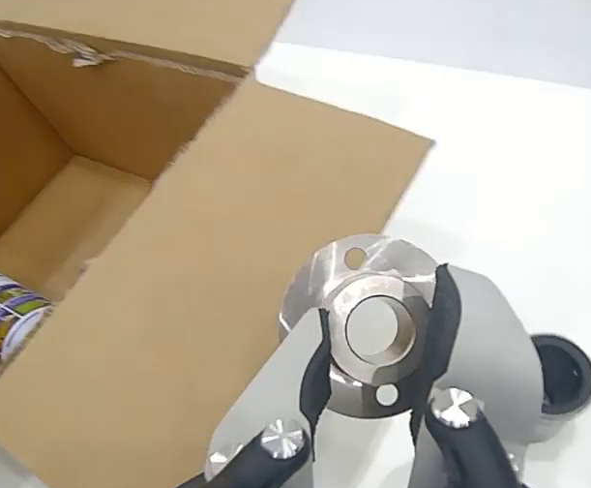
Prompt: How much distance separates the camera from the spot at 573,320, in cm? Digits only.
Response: 31.1

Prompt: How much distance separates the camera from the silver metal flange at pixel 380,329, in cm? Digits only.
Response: 12.0

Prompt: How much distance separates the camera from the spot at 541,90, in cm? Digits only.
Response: 45.3

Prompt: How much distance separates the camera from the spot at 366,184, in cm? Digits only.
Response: 22.8

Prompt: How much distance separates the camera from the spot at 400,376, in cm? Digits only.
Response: 11.9

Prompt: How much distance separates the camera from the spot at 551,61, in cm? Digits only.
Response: 143.8

